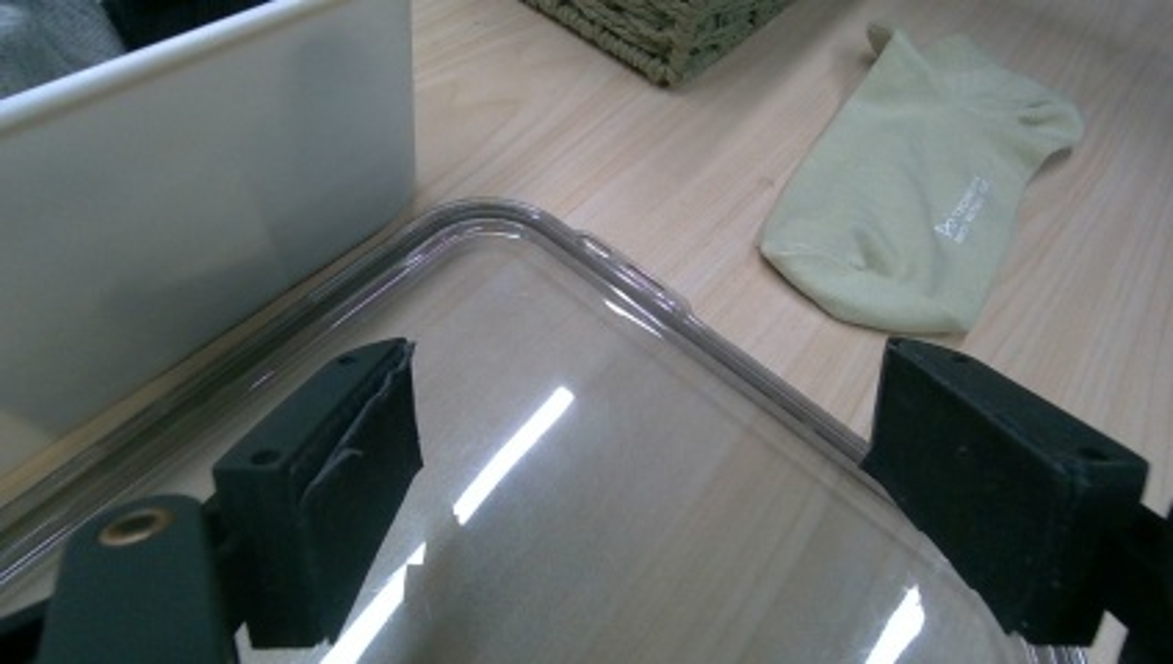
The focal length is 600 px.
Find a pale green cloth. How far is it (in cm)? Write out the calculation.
Location: (894, 219)
Endpoints: (825, 134), (1007, 239)
Span in pixels = sqrt((1007 - 825)^2 + (239 - 134)^2) = 210 px
True span ≈ 7.6 cm
Depth = focal length * true span / span in pixels = 600 * 7.6 / 210 = 21.7 cm
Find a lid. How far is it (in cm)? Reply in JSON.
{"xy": [645, 518], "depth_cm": 14.3}
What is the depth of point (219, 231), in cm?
12.4
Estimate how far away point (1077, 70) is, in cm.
28.6
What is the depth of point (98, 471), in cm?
12.9
